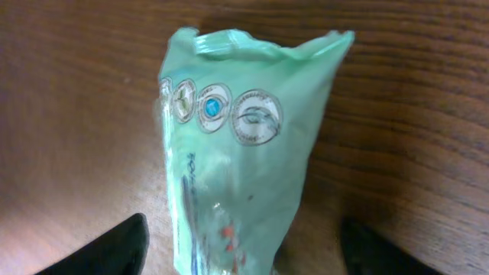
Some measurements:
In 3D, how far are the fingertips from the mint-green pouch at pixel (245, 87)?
0.053 m.
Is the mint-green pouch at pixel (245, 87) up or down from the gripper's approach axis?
Up.
